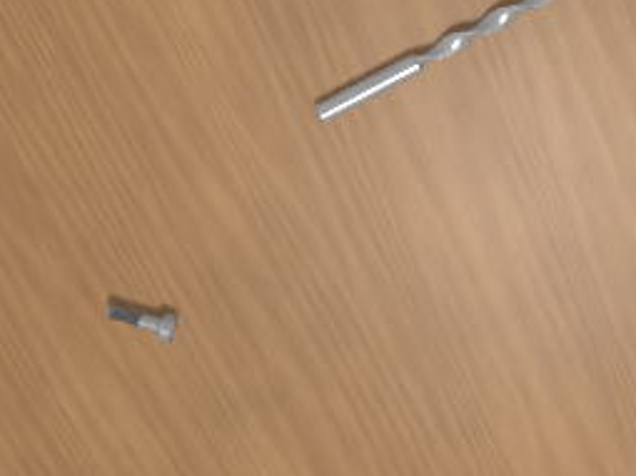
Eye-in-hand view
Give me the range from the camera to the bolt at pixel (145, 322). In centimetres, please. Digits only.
37.1

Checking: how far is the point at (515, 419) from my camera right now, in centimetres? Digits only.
38.2

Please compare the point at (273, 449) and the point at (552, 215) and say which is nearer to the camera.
point at (552, 215)

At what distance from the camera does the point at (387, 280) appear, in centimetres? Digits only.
36.3

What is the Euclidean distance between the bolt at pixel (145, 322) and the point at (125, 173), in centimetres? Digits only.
5.9

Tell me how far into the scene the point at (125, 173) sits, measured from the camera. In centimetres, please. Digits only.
35.7

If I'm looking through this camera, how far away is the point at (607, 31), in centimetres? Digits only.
31.8

